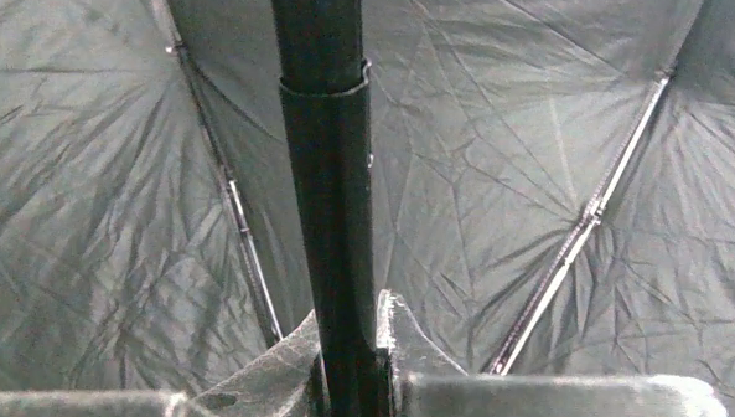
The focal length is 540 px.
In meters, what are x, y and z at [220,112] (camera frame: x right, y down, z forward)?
(-0.101, -0.065, 0.375)

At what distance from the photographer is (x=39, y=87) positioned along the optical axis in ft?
1.207

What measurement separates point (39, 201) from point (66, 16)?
5.55 inches

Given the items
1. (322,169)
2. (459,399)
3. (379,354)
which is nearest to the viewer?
(459,399)

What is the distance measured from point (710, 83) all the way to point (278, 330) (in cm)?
32.8

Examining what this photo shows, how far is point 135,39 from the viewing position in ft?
1.276

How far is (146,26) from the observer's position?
0.392 meters

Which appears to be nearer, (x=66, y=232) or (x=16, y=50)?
(x=66, y=232)

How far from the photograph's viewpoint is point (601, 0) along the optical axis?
0.381 meters

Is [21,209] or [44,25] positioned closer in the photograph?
[21,209]

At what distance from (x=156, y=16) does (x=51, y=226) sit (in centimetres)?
16.8

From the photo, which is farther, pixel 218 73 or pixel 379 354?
pixel 218 73

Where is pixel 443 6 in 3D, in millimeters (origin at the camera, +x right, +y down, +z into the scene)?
(56, -147, 398)

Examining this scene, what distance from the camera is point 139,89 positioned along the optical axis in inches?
14.79

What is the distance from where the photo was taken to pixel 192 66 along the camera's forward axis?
0.391 meters

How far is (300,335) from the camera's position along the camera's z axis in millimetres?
106

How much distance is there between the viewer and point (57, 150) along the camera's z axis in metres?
0.347

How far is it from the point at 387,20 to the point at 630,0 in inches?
6.76

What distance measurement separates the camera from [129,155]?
350 millimetres

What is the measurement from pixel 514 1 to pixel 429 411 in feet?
1.337

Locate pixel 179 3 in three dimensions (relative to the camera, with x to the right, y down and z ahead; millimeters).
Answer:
(-134, -146, 395)

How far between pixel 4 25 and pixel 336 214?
408mm

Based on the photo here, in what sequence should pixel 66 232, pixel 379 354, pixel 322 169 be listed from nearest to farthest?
pixel 322 169, pixel 379 354, pixel 66 232
